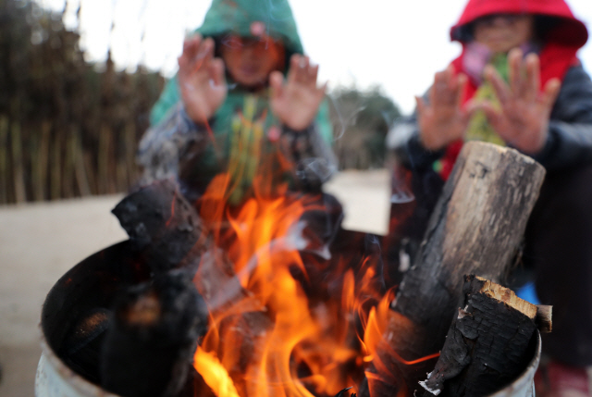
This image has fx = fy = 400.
- Find the true width of the split log at (163, 227). (Unit: centimeters) Just the number.
= 8.4
- More than 19 centimeters wide: is that true of the burning firewood at (457, 253)? (Y/N)
= N
- Estimate how far the burning firewood at (457, 253) lies from the split log at (163, 227) in the physical scene. (Unit: centimeters) Just the number.
= 35.3
- Compute the depth of the split log at (163, 227) in camera coordinates. (Unit: centimeters) Just the number.
= 47.5
- Distance of the burning firewood at (457, 253) from the lens? (Unit: centimeters) Just the number.
= 47.8
